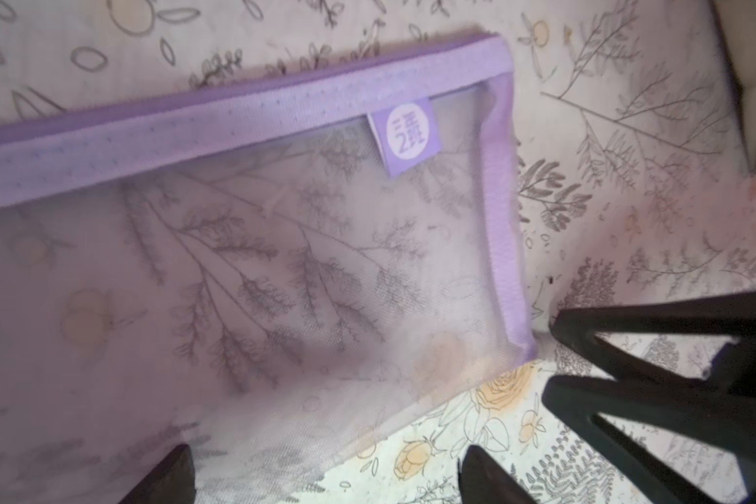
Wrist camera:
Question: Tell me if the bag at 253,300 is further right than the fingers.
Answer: no

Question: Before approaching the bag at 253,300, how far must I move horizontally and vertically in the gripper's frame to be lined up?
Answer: left: 2.3 centimetres, up: 3.8 centimetres

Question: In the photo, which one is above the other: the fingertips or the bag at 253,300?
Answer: the bag at 253,300

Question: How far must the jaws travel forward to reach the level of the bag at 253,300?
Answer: 1.9 centimetres

